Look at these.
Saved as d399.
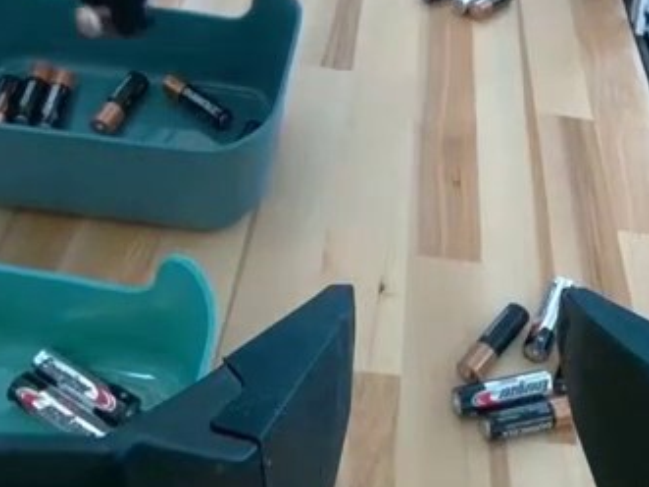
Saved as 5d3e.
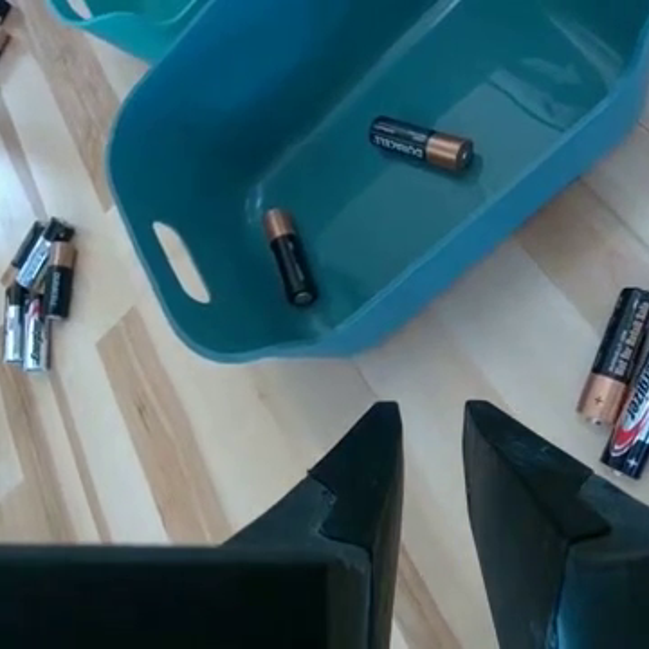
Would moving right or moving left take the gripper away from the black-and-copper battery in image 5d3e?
left
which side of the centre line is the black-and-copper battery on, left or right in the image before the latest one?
right
